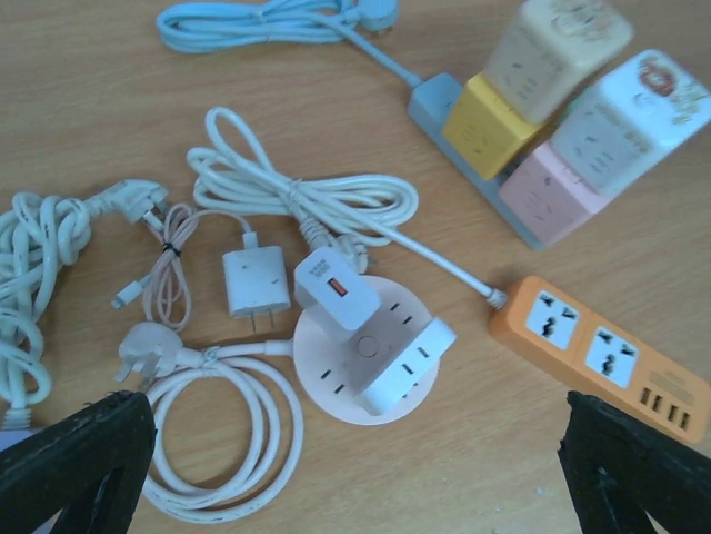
Which half of the photo could be discarded by mistake without losing the orange power strip, left or right? Answer in JSON.
Answer: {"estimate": "left"}
Pushing the pink round socket away from the orange power strip: right or left, camera view? Answer in JSON.
Answer: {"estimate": "left"}
